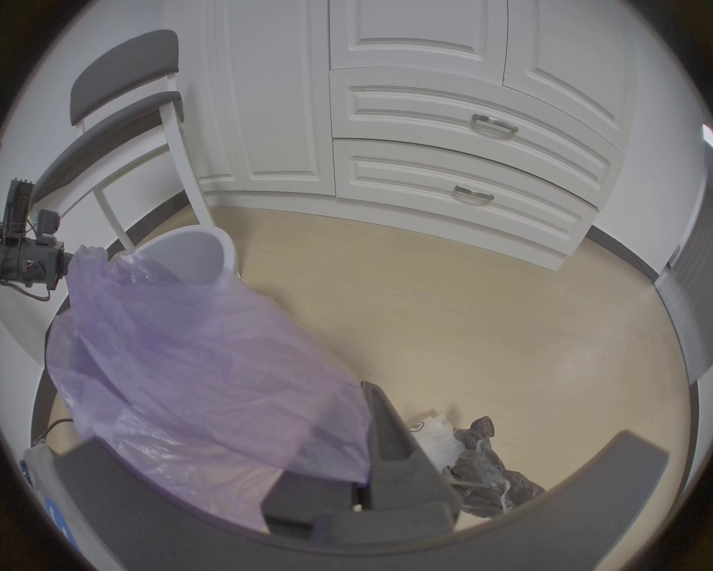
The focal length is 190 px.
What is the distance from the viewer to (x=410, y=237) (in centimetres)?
57.2

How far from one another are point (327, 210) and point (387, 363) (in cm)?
53.4

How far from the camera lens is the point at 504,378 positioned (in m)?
0.28

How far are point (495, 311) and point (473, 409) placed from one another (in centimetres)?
23.4

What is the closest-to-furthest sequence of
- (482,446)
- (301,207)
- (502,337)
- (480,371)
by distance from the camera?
(482,446) < (480,371) < (502,337) < (301,207)

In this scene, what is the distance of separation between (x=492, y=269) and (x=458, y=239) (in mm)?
141

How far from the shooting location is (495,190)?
1.317 ft

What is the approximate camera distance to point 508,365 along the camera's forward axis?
298 mm

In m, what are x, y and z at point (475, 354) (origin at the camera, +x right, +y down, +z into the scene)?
(0.226, 0.129, 0.319)

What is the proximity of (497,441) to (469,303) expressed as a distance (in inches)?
11.23

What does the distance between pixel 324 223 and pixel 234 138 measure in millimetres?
464

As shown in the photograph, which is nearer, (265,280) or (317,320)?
(317,320)

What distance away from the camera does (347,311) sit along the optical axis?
0.39 meters

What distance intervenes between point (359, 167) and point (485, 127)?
1.112 feet

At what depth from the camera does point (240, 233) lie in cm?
60.7

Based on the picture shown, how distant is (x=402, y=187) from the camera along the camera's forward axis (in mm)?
497

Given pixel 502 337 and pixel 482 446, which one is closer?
pixel 482 446

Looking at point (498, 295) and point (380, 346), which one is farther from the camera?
point (498, 295)

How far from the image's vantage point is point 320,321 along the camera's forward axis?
0.38 meters

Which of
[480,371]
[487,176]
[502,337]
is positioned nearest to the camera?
[480,371]

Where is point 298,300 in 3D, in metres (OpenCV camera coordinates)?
(-0.127, 0.031, 0.410)

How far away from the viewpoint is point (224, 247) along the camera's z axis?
0.15 metres

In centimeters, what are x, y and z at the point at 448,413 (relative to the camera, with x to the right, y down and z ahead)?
(14.7, 20.2, 25.4)
